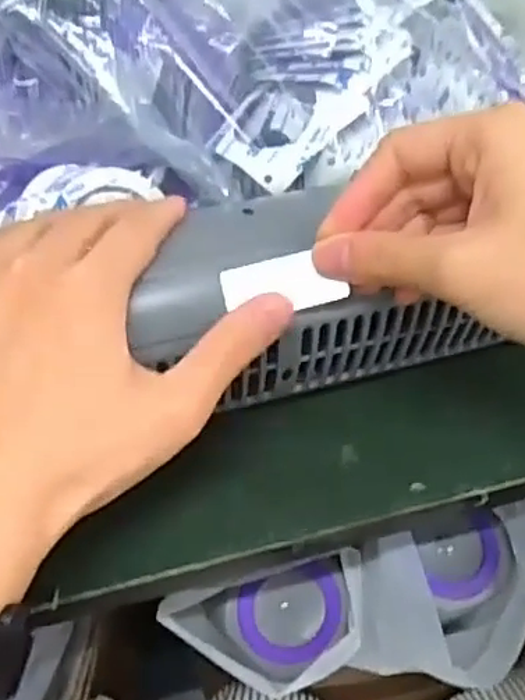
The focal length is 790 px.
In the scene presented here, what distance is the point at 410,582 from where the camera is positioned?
41.0 centimetres

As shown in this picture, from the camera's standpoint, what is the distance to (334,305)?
0.297 metres

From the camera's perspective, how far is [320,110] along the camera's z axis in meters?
0.381

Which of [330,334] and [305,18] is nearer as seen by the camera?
[330,334]

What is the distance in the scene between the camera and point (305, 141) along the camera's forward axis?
0.380 meters

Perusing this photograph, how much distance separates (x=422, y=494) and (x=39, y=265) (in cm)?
17.8

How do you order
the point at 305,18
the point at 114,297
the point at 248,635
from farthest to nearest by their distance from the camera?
the point at 248,635
the point at 305,18
the point at 114,297

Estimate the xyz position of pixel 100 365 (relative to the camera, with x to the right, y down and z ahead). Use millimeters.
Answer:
(-52, 5, 257)

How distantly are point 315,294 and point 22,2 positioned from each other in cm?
19.9

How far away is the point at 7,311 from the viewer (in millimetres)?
256

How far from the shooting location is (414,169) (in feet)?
0.905

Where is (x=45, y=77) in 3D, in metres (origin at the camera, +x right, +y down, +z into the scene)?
(-0.099, -0.124, 0.370)

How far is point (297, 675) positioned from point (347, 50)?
1.108ft

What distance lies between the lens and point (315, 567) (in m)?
0.461

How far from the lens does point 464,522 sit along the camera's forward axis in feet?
1.489

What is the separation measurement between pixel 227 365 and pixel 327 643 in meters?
0.251

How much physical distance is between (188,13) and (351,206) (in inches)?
6.38

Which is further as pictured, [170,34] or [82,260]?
[170,34]

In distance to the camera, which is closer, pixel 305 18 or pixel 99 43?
pixel 99 43

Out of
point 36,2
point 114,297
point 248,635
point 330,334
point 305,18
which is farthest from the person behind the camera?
point 248,635

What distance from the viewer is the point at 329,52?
393 mm

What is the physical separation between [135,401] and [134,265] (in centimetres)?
5.4

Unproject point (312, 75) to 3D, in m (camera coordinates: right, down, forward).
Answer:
(0.025, -0.133, 0.389)
